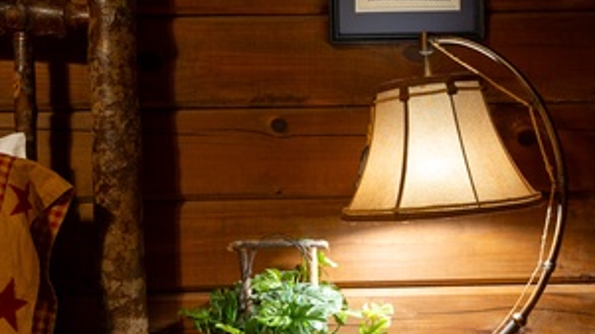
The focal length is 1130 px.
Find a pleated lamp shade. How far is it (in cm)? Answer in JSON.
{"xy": [435, 155], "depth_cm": 149.6}
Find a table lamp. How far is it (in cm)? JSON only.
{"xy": [453, 180], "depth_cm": 148.3}
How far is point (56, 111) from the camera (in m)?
1.790
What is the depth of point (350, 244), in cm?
182.4
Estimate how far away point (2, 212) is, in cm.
146.4
